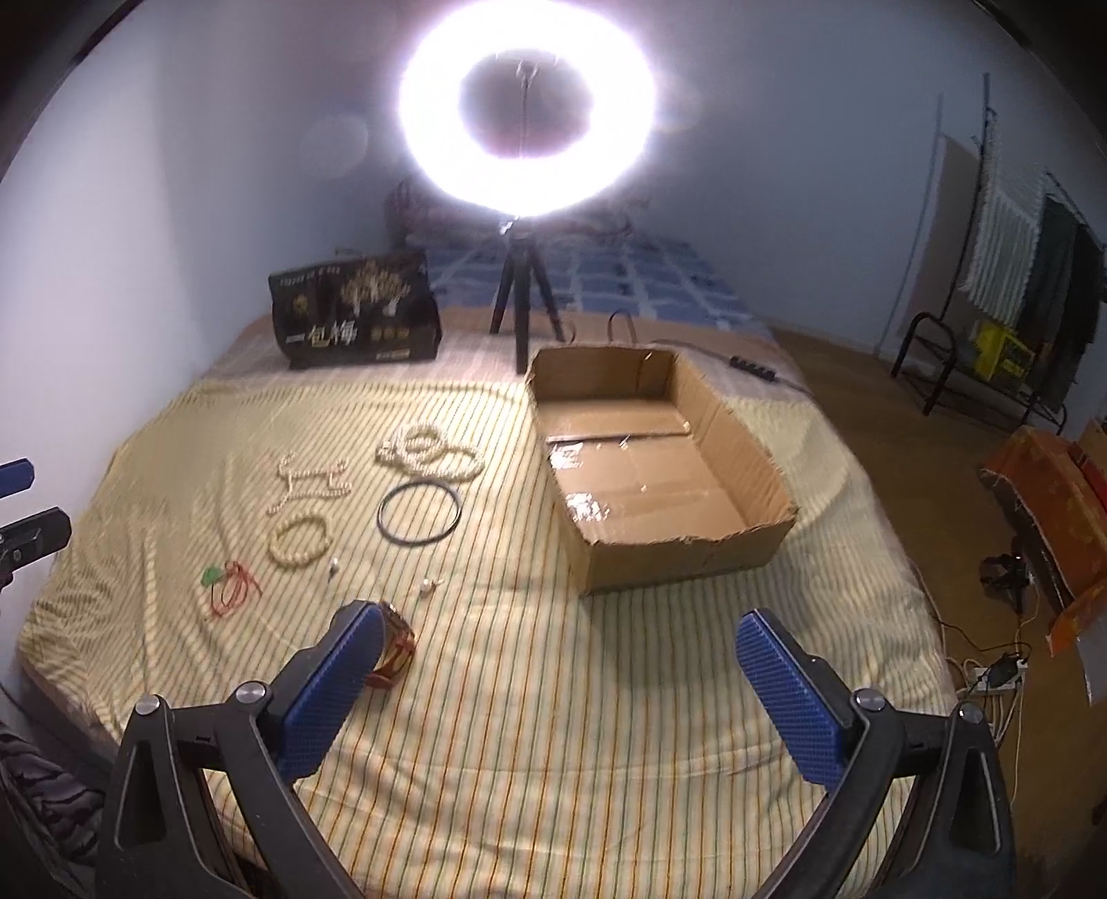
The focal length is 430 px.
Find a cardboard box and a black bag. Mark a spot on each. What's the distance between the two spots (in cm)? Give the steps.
Cardboard box: pixel (666, 488), depth ≈ 37.2 cm
Black bag: pixel (351, 310), depth ≈ 48.6 cm
Difference in the image plane ≈ 43.5 cm
Depth difference = 48.6 − 37.2 = 11.4 cm
Straight-line distance = √(difference in the image plane² + depth difference²) = √(43.5² + 11.4²) = 45.0 cm
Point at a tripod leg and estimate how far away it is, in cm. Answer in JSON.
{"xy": [536, 257], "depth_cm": 49.5}
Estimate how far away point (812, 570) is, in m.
0.316
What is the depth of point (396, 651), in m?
0.247
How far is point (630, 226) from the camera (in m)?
1.083
